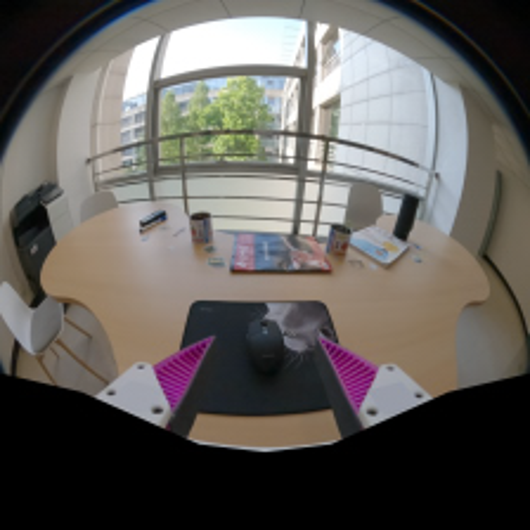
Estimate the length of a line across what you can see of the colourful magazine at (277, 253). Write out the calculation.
Real size ≈ 25.9 cm
Edge pixels: (235, 253), (320, 253)
Apparent size = 320 - 235 = 85 px
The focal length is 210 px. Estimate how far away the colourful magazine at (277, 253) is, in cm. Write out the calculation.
Distance from the camera = focal length · real size / apparent size = 210 · 25.9 / 85 = 64.0 cm
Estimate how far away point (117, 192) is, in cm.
182.6
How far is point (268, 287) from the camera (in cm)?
49.5
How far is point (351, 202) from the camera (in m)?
1.43
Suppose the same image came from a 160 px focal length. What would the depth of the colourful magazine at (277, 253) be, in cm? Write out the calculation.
Distance from the camera = focal length · real size / apparent size = 160 · 25.9 / 85 = 48.8 cm
